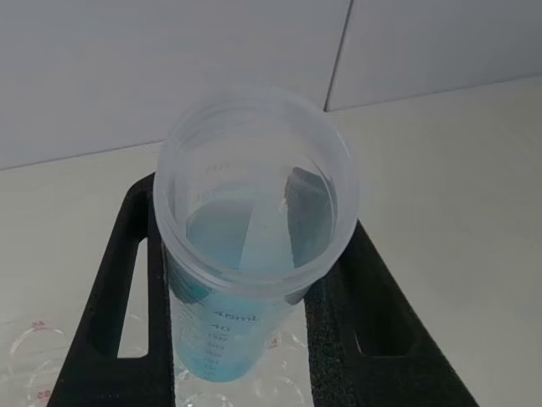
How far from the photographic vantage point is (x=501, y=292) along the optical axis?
402 millimetres

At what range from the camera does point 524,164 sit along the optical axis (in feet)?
1.59

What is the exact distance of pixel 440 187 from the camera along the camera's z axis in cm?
45.7

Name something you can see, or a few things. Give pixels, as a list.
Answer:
- blue tube [243,263]

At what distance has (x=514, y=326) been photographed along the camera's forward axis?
38.6 centimetres

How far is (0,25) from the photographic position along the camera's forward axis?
320 millimetres

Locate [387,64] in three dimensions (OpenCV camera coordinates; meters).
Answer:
(0.094, -0.116, 0.469)

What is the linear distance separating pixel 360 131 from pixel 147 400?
0.43 metres

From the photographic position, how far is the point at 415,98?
0.52 metres

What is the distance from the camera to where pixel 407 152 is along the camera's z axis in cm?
47.7

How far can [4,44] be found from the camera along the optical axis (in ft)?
1.08

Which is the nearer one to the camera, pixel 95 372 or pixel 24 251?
pixel 95 372

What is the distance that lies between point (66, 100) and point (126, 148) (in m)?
0.07

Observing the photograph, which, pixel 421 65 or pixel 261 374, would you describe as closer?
pixel 261 374

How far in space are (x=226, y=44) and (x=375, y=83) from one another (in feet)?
0.49

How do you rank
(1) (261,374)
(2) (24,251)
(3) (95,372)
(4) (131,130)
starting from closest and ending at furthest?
1. (3) (95,372)
2. (1) (261,374)
3. (2) (24,251)
4. (4) (131,130)

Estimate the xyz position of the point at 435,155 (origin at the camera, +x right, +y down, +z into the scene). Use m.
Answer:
(0.135, -0.040, 0.478)

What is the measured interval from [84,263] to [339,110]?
26.3 cm
